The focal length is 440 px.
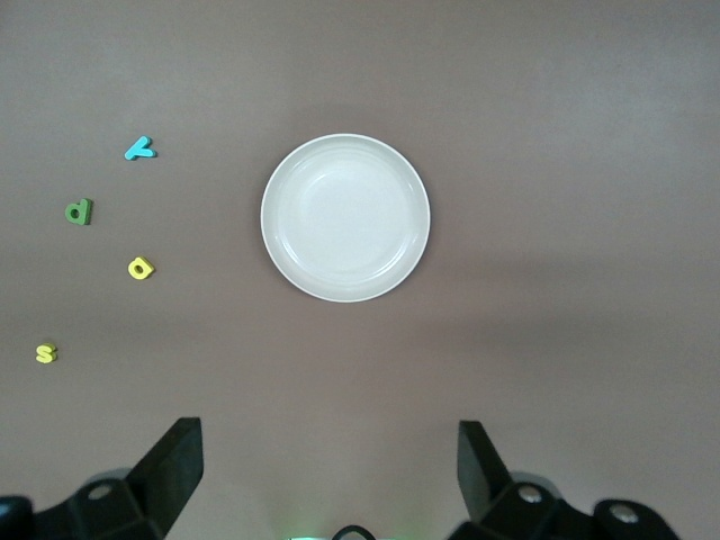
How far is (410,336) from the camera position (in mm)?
573

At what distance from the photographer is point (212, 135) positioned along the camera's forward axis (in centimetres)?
50.8

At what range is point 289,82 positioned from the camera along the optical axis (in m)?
0.49

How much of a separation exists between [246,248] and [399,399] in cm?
28.8

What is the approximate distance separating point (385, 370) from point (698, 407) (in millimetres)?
444

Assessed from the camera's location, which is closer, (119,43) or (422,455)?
(119,43)

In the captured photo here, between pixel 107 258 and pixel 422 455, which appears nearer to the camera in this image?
pixel 107 258

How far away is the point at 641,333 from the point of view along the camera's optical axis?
57.6 cm

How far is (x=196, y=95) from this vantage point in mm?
496

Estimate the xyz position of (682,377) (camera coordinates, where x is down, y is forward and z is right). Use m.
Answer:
(0.145, 0.592, 0.439)

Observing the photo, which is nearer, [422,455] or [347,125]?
[347,125]

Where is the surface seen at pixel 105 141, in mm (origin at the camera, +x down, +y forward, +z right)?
(-153, 507, -303)

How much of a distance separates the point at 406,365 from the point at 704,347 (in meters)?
0.40

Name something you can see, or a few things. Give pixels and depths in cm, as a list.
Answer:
- beige plate (345, 217): 52.9 cm

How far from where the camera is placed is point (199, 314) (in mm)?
561

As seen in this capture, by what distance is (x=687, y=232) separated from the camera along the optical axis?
545 millimetres

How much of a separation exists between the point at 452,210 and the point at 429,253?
60 mm

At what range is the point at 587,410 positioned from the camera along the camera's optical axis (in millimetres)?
602
